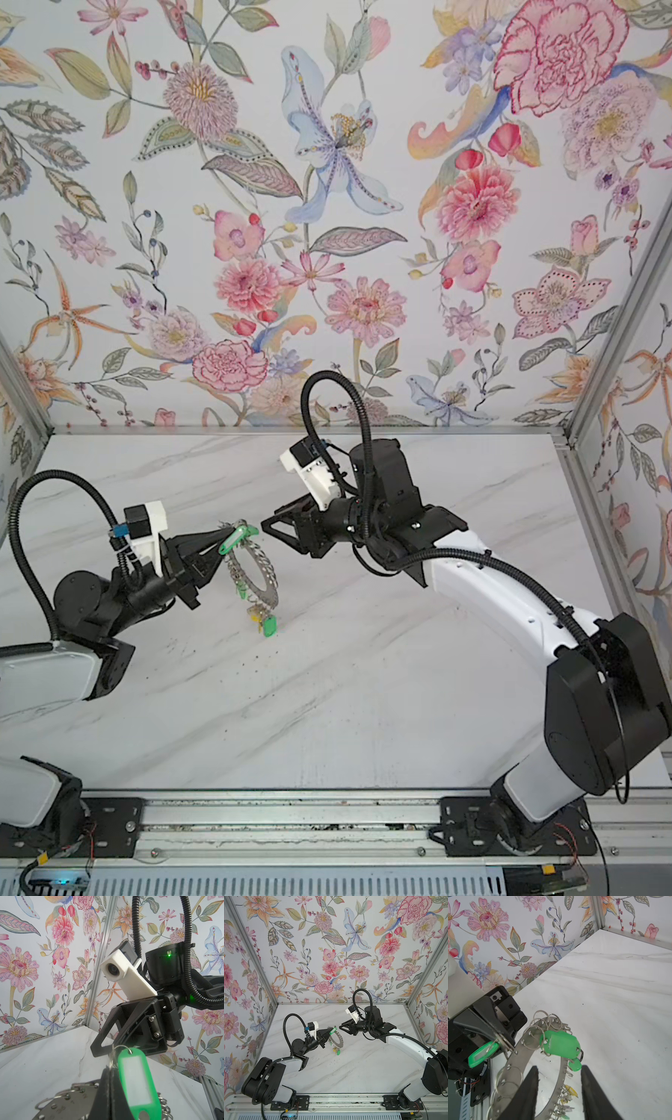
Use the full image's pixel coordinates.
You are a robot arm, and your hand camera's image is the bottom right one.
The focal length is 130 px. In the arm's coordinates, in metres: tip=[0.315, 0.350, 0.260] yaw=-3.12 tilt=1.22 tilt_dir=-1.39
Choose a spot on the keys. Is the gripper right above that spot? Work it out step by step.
Keys: at (559, 1044)
Where the gripper would land: (603, 1103)
Offset right in the picture ≈ -0.003 m
Offset up in the picture ≈ 0.027 m
Picture right, in the arm's axes = (cos(yaw), sin(yaw)) = (cos(-3.12), sin(-3.12)) = (-1.000, -0.022)
Picture up, in the arm's axes = (-sin(yaw), cos(yaw)) = (0.022, -1.000)
Move = offset right * picture right + offset up * picture up = -0.003 * (-1.000, -0.022) + 0.027 * (0.022, -1.000) = (0.004, -0.027) m
Target = tip + move = (0.315, 0.350) + (0.004, -0.027) = (0.319, 0.323) m
Distance to move = sqrt(0.004^2 + (-0.027)^2) = 0.027 m
Lined up (within 0.02 m)? 0.027 >= 0.02, so no
